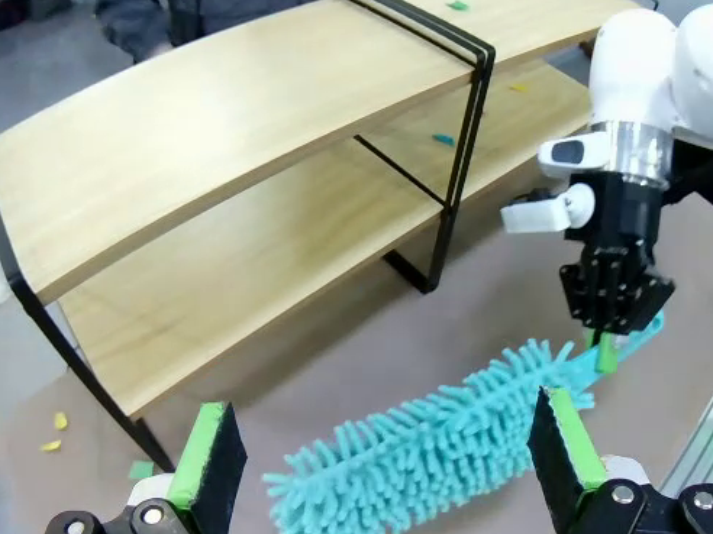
**From the camera's viewpoint, is the duster at x=429, y=447 closer in than the spot at pixel x=277, y=235?**
yep

**i need the depth for the boards at x=516, y=16
Reply in plain English.**
Maybe 52.5 cm.

**the camera and the spot at pixel x=80, y=119 more than 18 cm apart?**
yep

**What's the distance from my viewpoint to the spot at pixel x=529, y=258? Reply in plain English.**
Looks like 74.8 cm.

**Checking: how far is the duster at x=429, y=447 from the boards at x=516, y=16? Reply in plain English.**
Around 46.1 cm.

**Report the depth value at the spot at pixel x=468, y=60. Reply in plain English.**
It's 44.3 cm away.

**Out of the spot at pixel x=649, y=518 and the spot at pixel x=380, y=107, which is closer in? Reply in plain English.**
The spot at pixel x=649, y=518 is closest.

**the depth at the spot at pixel x=571, y=177? Reply in plain English.**
Somewhere near 45.0 cm.

